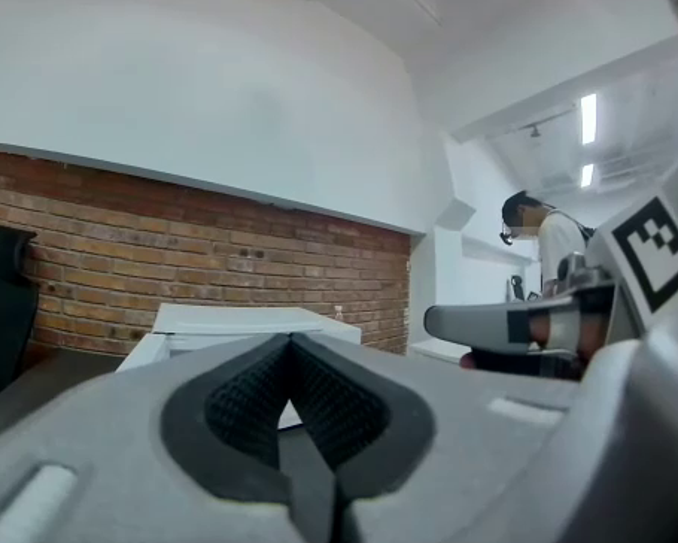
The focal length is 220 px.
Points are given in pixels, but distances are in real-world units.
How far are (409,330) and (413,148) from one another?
1261 mm

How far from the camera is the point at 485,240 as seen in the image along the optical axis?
217.9 centimetres

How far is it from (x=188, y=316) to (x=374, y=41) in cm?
231.8

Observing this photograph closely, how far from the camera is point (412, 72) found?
1528mm

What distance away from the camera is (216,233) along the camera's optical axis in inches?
31.23

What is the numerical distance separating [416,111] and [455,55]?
1.834 feet

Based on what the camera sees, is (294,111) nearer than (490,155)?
Yes

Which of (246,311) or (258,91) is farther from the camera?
(258,91)

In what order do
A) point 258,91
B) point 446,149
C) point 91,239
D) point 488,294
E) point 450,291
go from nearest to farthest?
point 91,239 → point 258,91 → point 446,149 → point 450,291 → point 488,294

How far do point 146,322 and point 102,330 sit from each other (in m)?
0.173

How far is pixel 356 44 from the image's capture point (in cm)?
117.3

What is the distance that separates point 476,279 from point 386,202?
160.7 cm

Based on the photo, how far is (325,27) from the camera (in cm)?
99.5

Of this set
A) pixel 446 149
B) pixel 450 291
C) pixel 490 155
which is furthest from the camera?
pixel 490 155

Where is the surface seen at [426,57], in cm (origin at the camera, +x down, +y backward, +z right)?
(-175.7, -139.3, 86.7)

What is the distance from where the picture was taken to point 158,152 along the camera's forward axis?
0.529 m

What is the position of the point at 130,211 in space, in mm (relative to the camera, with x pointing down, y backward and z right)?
(-192, -576, -750)

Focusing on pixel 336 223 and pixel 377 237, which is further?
pixel 377 237

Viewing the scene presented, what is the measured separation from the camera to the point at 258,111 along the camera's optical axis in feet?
2.458

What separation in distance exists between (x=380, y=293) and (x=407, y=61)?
81.07 inches

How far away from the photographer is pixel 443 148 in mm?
1352

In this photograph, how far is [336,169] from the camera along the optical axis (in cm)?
100.7

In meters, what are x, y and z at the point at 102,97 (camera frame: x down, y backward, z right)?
(-0.580, -0.354, -0.807)
